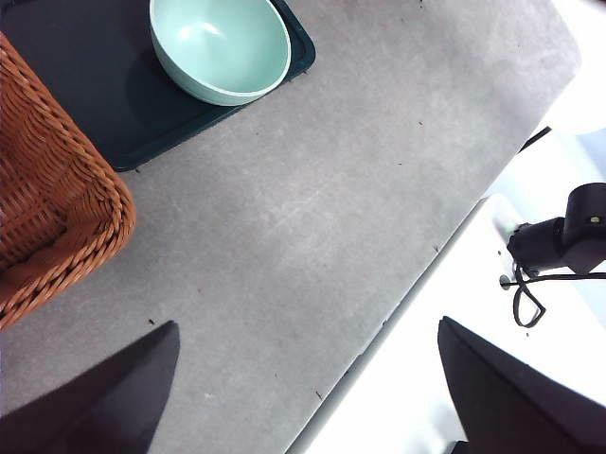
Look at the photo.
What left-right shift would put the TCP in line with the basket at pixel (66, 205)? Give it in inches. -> left: 7 in
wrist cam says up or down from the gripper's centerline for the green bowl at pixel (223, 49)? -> up
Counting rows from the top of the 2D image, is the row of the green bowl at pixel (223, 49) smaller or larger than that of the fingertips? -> smaller
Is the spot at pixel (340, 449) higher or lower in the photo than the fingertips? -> lower
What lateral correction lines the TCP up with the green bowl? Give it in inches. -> left: 3 in
